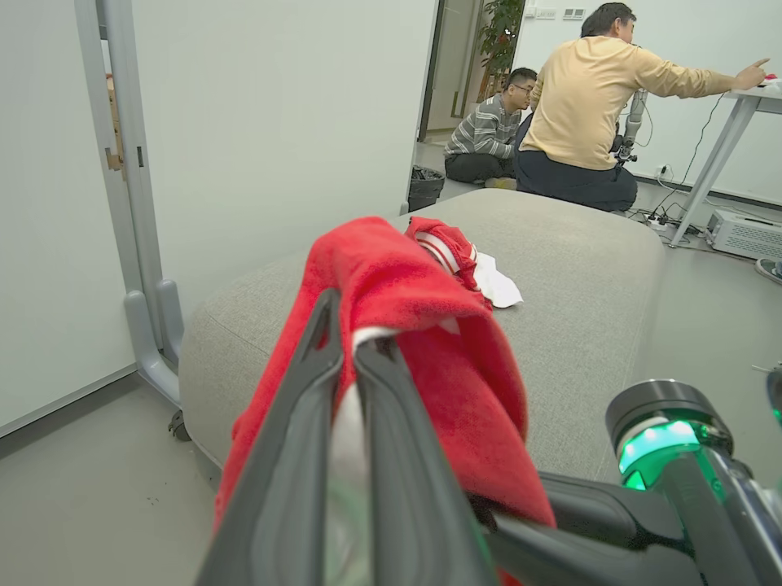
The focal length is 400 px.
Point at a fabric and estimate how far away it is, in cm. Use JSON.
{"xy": [485, 133], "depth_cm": 252.0}
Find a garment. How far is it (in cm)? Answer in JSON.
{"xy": [604, 190], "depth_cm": 182.2}
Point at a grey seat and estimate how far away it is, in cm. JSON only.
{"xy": [579, 257], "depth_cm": 73.0}
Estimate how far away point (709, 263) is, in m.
1.729
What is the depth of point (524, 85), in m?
2.370
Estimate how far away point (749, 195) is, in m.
2.647
